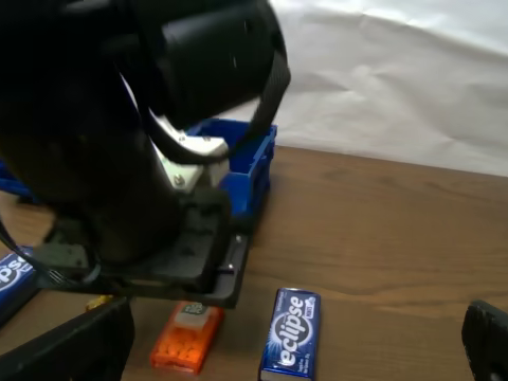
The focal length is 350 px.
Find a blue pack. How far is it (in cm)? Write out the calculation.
Location: (288, 359)
Edge pixels: (269, 333), (317, 339)
Size in pixels = √((317 - 269)² + (339 - 333)²) = 48 px
Physical size ≈ 3.6 cm
Depth = focal length × physical size / size in pixels = 350 × 3.6 / 48 = 26.2 cm
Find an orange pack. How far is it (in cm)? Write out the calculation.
Location: (184, 340)
Edge pixels: (165, 328), (209, 347)
Size in pixels = √((209 - 165)² + (347 - 328)²) = 48 px
Physical size ≈ 3.7 cm
Depth = focal length × physical size / size in pixels = 350 × 3.7 / 48 = 27.0 cm
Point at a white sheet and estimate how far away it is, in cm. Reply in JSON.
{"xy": [488, 86], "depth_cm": 53.4}
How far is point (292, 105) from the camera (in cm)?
58.5
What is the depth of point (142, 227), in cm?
17.6
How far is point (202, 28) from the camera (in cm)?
13.7
